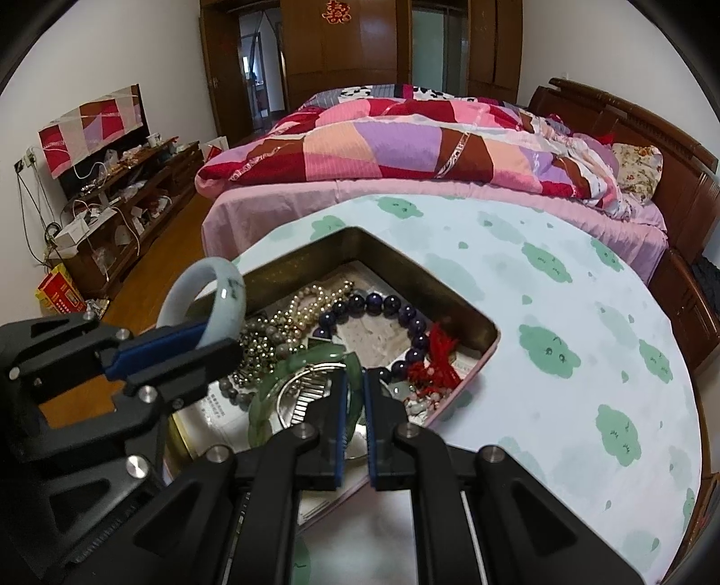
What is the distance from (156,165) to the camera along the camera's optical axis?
1.394 meters

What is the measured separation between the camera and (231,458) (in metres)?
0.064

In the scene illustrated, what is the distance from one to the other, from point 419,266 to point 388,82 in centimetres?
316.5

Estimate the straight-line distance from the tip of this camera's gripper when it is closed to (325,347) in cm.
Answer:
2.3

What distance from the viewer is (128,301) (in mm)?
1111

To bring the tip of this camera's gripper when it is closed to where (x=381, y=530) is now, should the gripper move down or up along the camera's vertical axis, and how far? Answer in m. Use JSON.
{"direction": "down", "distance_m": 0.089}

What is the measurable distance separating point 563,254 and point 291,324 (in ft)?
1.032

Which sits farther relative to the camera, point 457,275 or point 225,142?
point 225,142

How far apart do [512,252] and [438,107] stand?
911 mm

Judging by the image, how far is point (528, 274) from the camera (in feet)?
0.792

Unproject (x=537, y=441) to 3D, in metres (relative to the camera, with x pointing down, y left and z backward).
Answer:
(0.092, -0.128, -0.141)

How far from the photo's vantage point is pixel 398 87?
1459mm

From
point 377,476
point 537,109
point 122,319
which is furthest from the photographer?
point 537,109

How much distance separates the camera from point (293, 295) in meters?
0.227

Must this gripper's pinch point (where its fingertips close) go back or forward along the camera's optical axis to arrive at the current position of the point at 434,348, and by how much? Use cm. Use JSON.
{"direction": "forward", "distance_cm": 5.3}

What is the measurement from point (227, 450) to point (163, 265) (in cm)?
162.1

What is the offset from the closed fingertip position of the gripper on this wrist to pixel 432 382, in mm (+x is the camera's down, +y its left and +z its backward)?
(11, -49, -34)

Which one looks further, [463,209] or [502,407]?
[463,209]

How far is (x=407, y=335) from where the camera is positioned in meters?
0.203

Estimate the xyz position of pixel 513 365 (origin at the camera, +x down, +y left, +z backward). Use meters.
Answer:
(0.044, -0.124, -0.182)

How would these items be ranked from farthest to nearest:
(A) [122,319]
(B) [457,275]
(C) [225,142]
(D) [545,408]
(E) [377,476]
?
(C) [225,142], (A) [122,319], (B) [457,275], (D) [545,408], (E) [377,476]

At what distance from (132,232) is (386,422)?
1806mm

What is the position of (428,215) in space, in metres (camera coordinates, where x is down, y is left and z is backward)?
(-0.109, -0.091, -0.305)

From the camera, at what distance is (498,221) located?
0.299 m

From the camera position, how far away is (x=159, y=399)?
2.89 inches

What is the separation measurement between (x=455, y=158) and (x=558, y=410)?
29.09 inches

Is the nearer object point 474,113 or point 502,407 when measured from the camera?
point 502,407
